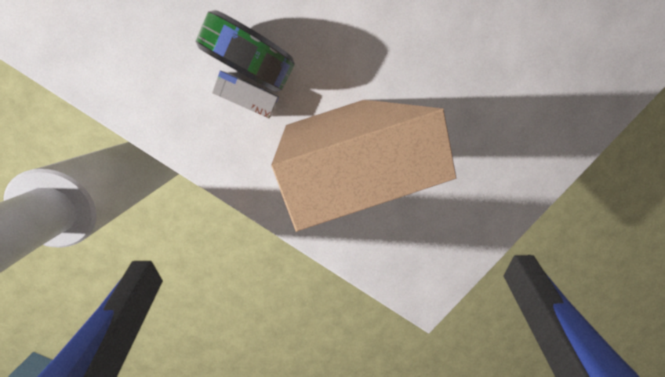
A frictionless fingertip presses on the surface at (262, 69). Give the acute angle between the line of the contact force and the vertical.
about 32 deg
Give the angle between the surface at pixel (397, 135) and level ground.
about 0 deg
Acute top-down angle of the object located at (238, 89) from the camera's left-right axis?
about 25 deg
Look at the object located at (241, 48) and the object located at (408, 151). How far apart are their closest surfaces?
about 3.5 cm
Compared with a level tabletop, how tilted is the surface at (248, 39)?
about 5 deg
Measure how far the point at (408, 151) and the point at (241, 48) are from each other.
about 17.2 cm
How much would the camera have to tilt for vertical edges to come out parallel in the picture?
about 72 deg
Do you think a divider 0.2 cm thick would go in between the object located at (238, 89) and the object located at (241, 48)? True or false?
true
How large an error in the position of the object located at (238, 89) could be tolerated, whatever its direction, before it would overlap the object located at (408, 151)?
about 1.8 cm
